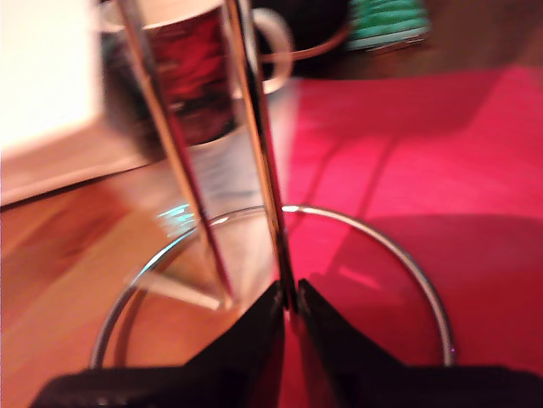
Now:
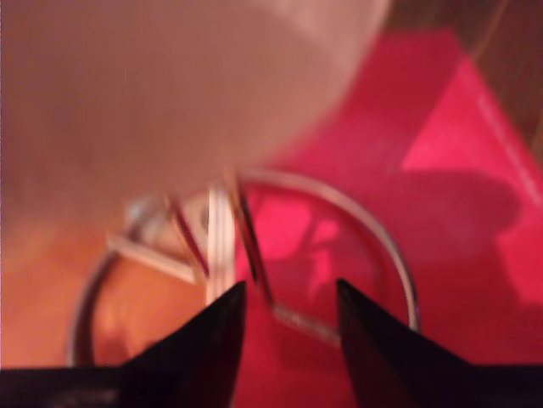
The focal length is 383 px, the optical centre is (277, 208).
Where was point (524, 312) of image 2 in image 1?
out of view
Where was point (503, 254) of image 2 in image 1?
out of view
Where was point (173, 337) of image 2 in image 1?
on the gripper
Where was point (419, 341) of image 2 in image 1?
on the gripper
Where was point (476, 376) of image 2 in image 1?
on the gripper
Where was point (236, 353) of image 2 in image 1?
on the gripper
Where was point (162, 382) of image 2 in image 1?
on the gripper
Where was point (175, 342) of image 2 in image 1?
on the gripper
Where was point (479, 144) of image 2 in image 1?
out of view
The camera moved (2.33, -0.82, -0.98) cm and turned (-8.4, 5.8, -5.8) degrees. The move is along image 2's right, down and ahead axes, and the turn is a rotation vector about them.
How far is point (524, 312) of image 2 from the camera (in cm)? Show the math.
In image 1: out of view, so can't triangulate
Depth ≈ 15.8 cm
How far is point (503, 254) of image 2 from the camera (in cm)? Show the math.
In image 1: out of view, so can't triangulate
Depth ≈ 17.4 cm
